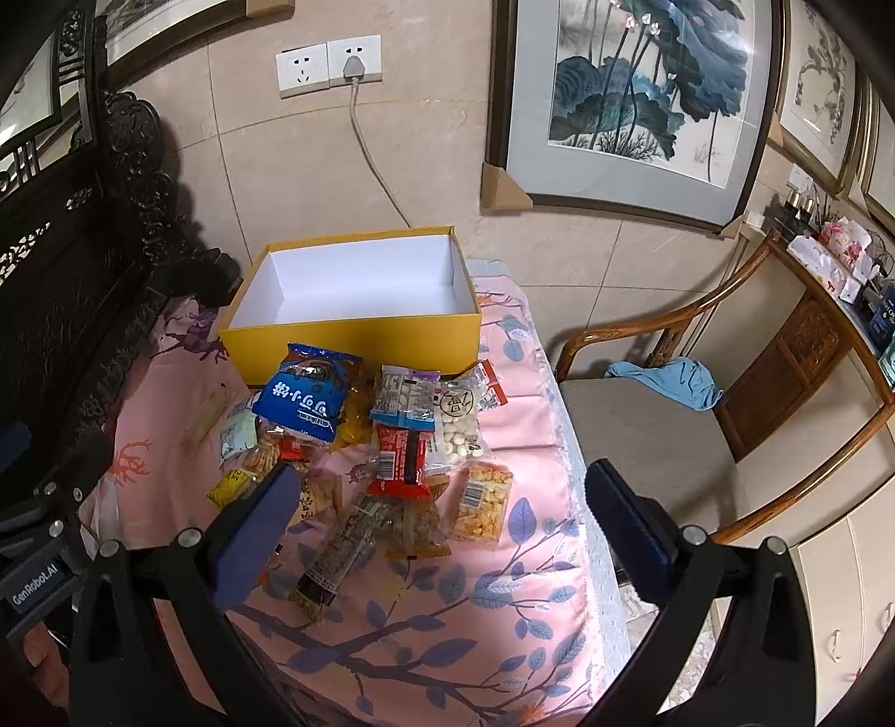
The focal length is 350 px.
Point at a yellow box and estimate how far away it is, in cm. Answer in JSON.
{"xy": [392, 296], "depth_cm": 58.9}
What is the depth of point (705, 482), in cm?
59.4
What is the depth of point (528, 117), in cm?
44.1
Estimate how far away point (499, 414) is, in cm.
43.4
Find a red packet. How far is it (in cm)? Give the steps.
Position in the image: (399, 450)
Endpoints: (398, 497), (406, 429)
Size in the image = sqrt((406 - 398)^2 + (497 - 429)^2) = 68 px
Actual size ≈ 7.1 cm
Depth = focal length * actual size / size in the image = 350 * 7.1 / 68 = 36.5 cm
